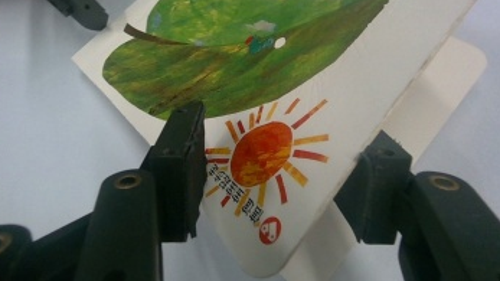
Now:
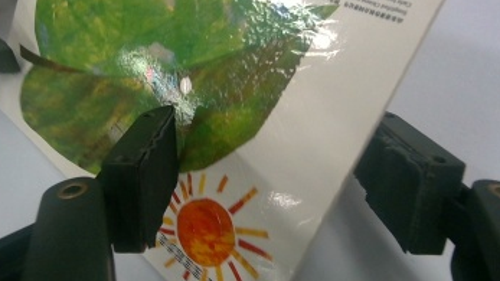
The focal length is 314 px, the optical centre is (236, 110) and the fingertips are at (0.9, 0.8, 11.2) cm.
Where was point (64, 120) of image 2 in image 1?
[149, 78]
